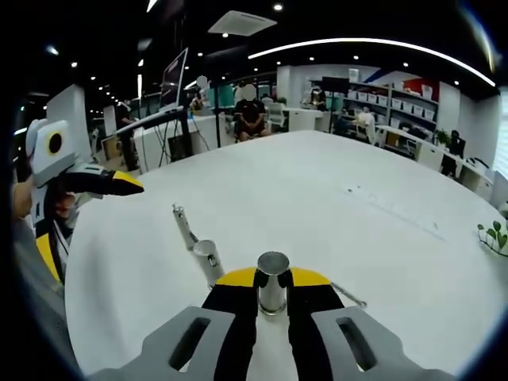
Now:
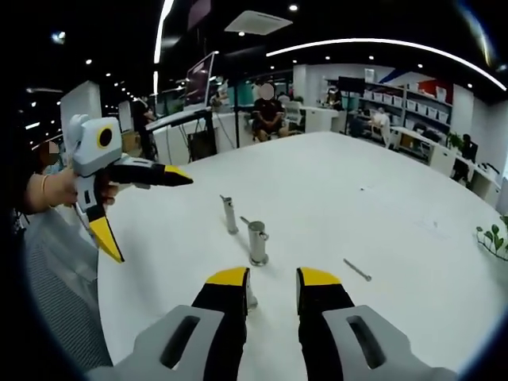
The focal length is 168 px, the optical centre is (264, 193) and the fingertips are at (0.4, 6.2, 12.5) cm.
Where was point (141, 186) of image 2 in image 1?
[94, 195]
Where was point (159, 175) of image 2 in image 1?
[108, 182]
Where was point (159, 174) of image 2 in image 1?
[108, 181]
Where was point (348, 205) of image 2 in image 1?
[333, 210]
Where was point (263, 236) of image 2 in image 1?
[212, 262]
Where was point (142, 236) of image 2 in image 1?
[102, 250]
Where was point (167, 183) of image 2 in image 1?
[118, 192]
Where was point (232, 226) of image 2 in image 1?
[189, 240]
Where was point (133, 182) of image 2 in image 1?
[87, 191]
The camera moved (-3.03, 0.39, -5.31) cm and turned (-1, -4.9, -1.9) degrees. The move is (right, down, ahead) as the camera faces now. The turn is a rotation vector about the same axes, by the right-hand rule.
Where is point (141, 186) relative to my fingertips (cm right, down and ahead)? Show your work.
In image 1: (94, 195)
Lens distortion: too large to triangulate
Estimated depth ≈ 21.2 cm
Right of the camera ≈ -19.4 cm
Down from the camera ≈ -1.2 cm
Offset = (right, down, depth) - fingertips = (-19.4, -1.2, 21.2) - (0.4, 6.2, 12.5) = (-19.8, -7.4, 8.7) cm
If I closed now, would that point be between the fingertips? no
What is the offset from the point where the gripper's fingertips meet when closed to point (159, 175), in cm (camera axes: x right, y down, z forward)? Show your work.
In image 1: (108, 182)
Lens distortion: too large to triangulate
Estimated depth ≈ 20.9 cm
Right of the camera ≈ -15.2 cm
Down from the camera ≈ -2.7 cm
Offset = (right, down, depth) - fingertips = (-15.2, -2.7, 20.9) - (0.4, 6.2, 12.5) = (-15.6, -8.9, 8.4) cm
If I closed now, would that point be between the fingertips? no
